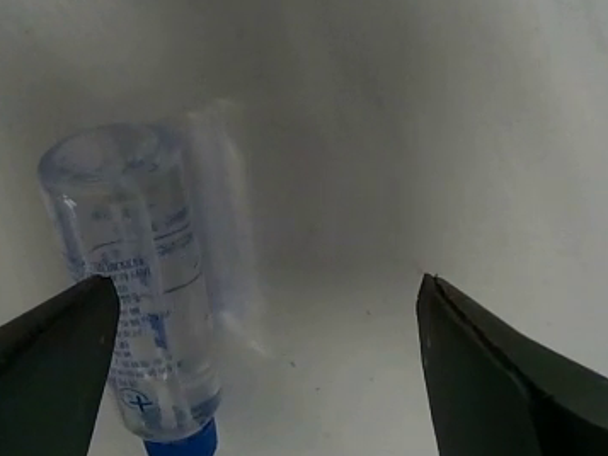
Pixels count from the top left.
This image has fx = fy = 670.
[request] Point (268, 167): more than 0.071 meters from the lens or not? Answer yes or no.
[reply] Yes
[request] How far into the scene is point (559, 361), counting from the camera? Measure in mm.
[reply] About 96 millimeters
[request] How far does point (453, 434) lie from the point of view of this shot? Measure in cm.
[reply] About 11.8 centimeters
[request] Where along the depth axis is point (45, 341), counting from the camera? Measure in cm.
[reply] About 10.6 centimeters
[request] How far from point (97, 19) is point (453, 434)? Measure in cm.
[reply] About 11.2 centimeters
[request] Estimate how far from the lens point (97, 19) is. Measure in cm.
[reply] About 14.5 centimeters
